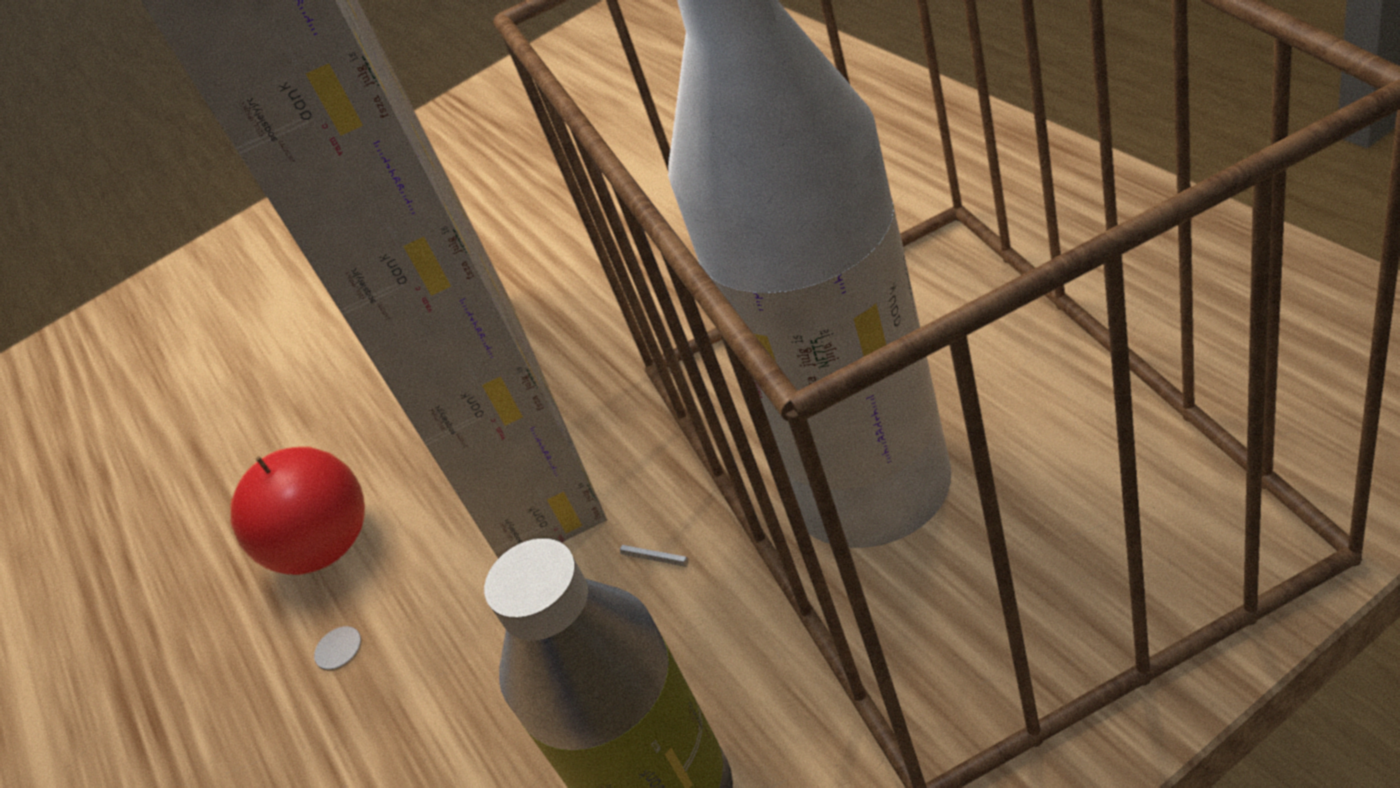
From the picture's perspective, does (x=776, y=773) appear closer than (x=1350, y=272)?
Yes

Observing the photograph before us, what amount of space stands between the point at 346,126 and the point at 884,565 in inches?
11.03

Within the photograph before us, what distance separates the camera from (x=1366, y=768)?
1086 millimetres

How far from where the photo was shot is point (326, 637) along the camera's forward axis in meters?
0.596

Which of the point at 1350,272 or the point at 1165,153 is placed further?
the point at 1165,153

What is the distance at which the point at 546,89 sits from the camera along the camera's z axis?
466 millimetres

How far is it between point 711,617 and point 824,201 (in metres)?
0.205

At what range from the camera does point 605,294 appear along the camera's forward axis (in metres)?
0.727

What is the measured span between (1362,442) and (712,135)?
0.806 feet

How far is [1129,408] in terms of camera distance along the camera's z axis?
365mm

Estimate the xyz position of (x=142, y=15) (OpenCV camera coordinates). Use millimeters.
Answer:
(-1459, -990, 3282)

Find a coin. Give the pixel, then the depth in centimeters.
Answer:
(338, 648), 58.9 centimeters

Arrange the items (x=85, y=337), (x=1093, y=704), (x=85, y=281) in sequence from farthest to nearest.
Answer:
(x=85, y=281) → (x=85, y=337) → (x=1093, y=704)

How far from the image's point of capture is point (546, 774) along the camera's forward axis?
1.676 ft

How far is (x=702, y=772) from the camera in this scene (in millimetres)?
454

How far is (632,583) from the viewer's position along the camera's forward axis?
22.40 inches

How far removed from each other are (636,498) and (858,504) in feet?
0.412

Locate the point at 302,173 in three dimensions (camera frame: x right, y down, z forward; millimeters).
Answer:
(-141, -78, 446)
